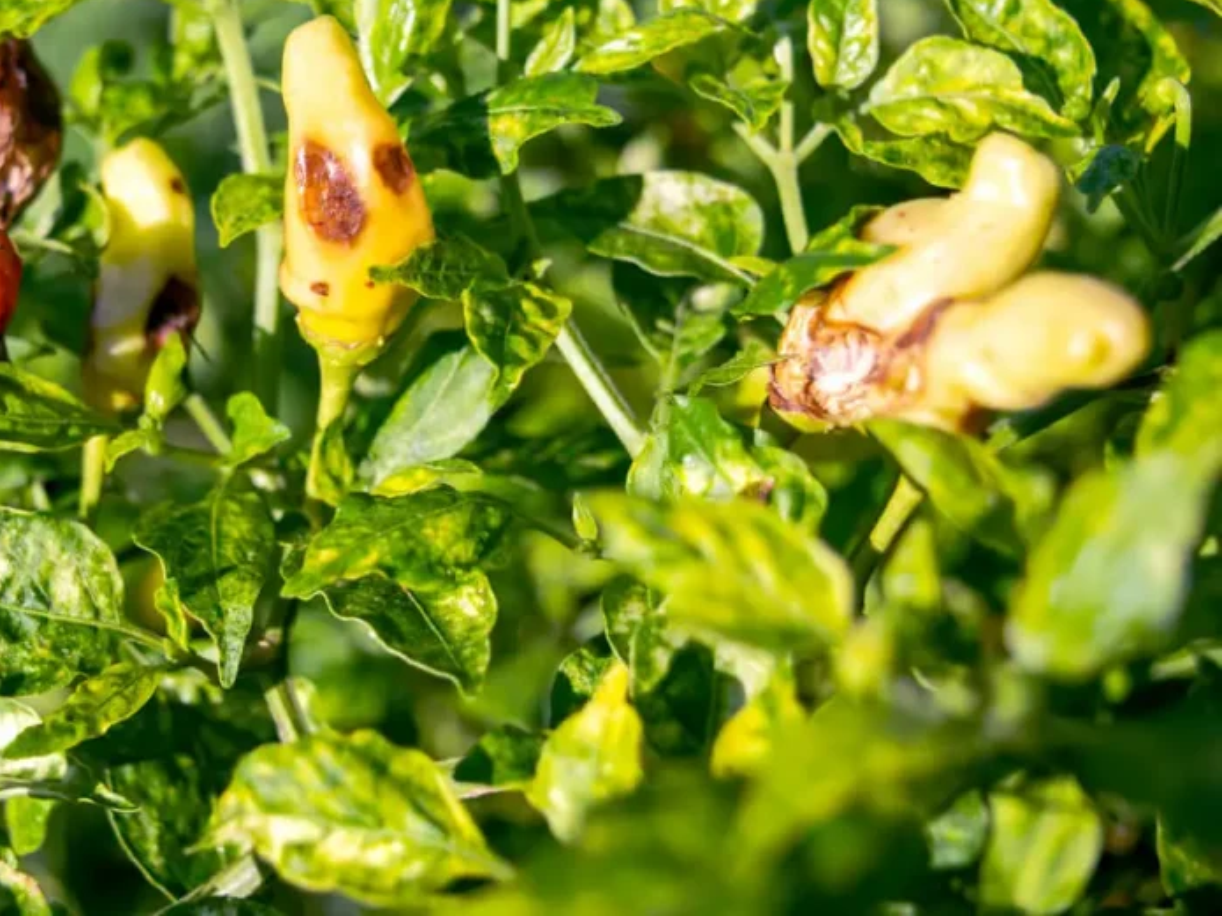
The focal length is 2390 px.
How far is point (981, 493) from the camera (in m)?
0.282
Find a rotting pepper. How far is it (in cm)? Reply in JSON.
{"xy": [957, 313], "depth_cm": 29.3}
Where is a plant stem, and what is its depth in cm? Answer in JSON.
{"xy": [252, 166], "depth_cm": 36.8}
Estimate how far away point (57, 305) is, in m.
0.404
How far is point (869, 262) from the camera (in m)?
0.302
